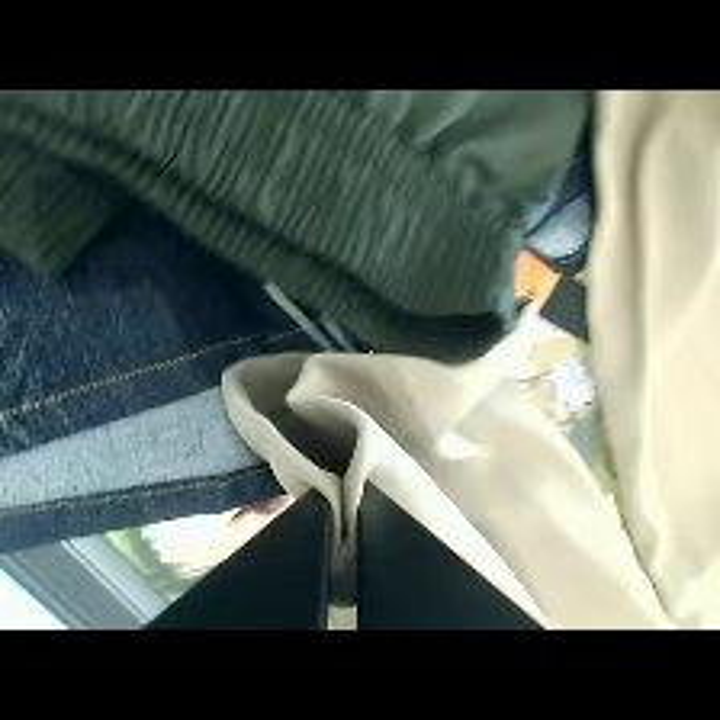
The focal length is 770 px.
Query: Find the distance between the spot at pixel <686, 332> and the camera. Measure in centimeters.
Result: It's 36.9 cm away.
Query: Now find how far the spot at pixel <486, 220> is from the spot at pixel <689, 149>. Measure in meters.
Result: Estimated: 0.148 m.
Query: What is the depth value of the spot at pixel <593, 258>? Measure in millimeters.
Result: Approximately 339 mm.
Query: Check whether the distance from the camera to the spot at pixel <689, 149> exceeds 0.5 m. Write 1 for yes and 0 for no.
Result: 0
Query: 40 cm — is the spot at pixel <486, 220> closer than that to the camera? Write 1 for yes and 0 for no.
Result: 1
